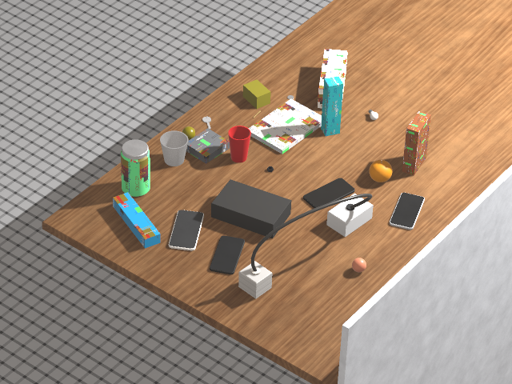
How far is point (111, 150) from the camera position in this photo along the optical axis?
7.029 m

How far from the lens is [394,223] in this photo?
534.6 centimetres

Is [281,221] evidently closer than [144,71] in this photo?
Yes

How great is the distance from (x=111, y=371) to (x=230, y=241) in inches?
42.84

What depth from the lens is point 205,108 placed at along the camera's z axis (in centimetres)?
573.0

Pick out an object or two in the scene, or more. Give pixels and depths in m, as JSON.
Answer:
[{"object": "box", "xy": [250, 208], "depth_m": 5.310}, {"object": "ball", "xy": [358, 265], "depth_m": 5.176}]

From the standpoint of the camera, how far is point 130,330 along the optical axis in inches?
248.85

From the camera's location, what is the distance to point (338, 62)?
5797mm

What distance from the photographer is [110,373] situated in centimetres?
617.2

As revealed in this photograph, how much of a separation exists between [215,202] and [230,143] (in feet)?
0.818

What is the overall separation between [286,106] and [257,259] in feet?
2.207

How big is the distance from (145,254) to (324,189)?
22.76 inches

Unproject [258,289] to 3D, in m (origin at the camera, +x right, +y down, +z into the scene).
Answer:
(0.005, 0.262, 5.093)

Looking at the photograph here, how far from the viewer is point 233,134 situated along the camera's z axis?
5526mm

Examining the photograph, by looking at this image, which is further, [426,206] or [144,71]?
[144,71]

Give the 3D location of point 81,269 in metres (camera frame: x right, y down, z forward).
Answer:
(-0.605, 0.267, 6.540)

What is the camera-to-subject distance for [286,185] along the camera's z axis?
5.471m

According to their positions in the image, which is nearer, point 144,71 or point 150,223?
point 150,223
